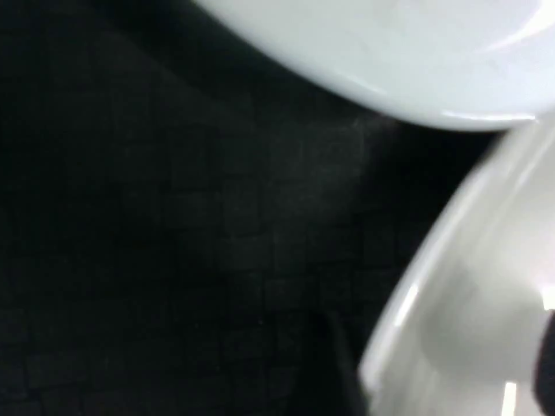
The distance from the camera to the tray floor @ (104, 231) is 11.0cm.
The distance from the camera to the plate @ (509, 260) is 13.1cm.
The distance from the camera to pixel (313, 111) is 11.5cm.
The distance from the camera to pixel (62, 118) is 10.4cm.
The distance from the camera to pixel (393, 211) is 12.3cm.
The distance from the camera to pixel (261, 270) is 11.9cm.
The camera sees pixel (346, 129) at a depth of 11.7cm.
